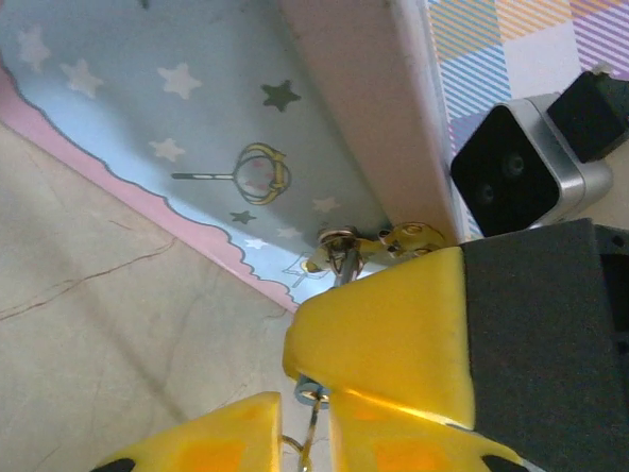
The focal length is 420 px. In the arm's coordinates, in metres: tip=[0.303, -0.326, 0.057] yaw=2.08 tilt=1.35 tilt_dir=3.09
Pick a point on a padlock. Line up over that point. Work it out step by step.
Padlock: pixel (309, 391)
Going straight down, the gripper lands at: (306, 414)
Error right in the picture ≈ 0.008 m
Error up in the picture ≈ 0.007 m
Picture right, in the arm's axes = (cos(yaw), sin(yaw)) = (cos(2.08), sin(2.08)) = (-0.487, 0.873)
Picture up, in the arm's axes = (-sin(yaw), cos(yaw)) = (-0.873, -0.487)
Move = error right × picture right + error up × picture up = 0.008 × (-0.487, 0.873) + 0.007 × (-0.873, -0.487) = (-0.010, 0.004) m
Goal = tip + move = (0.303, -0.326) + (-0.010, 0.004) = (0.293, -0.322) m
Distance to move = √((-0.010)² + 0.004²) = 0.011 m
Lined up before the move (within 0.02 m)? 0.011 < 0.02, so yes
